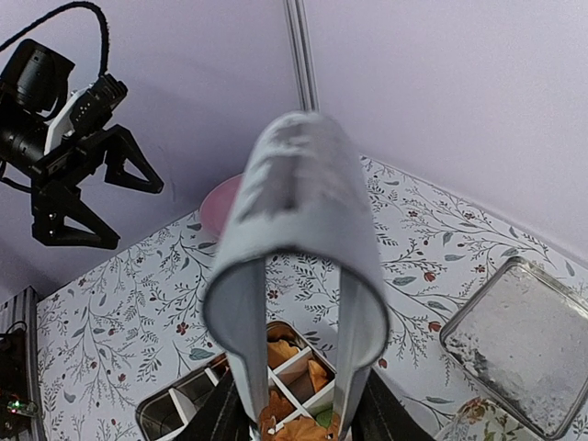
Prompt: Who's closer to the camera, the point at (149, 133) or the point at (391, 369)? Reply in plain English.
Response: Going with the point at (391, 369).

Prompt: What's the distance from my viewpoint to the point at (347, 412)? Answer in metres. A rough figure will do. Reply in plain English.
Response: The point at (347, 412) sits about 0.07 m away.

Prompt: What is the depth value of the point at (292, 351)? Answer in metres. A rough figure will do. Reply in plain English.
Response: It's 0.30 m away.

Prompt: The point at (405, 263) is how far from the camera? Answer in metres. A rough figure will do. Reply in plain English.
Response: Roughly 0.39 m.

